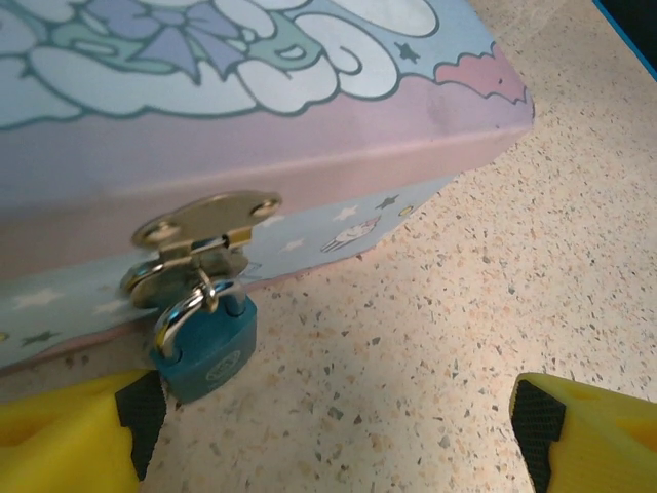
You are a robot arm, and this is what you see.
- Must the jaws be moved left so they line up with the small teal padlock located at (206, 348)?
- Yes.
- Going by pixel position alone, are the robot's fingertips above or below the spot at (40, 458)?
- Above.
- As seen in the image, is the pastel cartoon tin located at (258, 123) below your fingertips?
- No.
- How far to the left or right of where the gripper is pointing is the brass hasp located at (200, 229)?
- 0.02 m to the left.
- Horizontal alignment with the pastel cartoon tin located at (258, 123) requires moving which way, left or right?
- Left.
